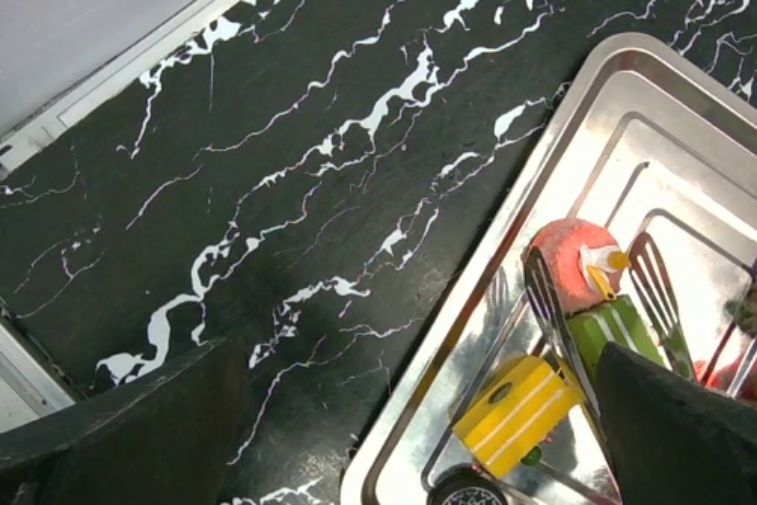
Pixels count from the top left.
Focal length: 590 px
Would you say the yellow block at pixel (x=514, y=412) is narrower than 0.02 m?
A) No
B) Yes
Answer: A
On the image's horizontal axis, does the silver tray at pixel (x=649, y=148) fall left or right of the yellow block at pixel (x=514, y=412)?
A) left
B) right
Answer: B
Tell me whether the yellow block at pixel (x=514, y=412) needs to go down or up in the image to reach the silver tray at pixel (x=649, y=148).
A) up
B) down
Answer: A
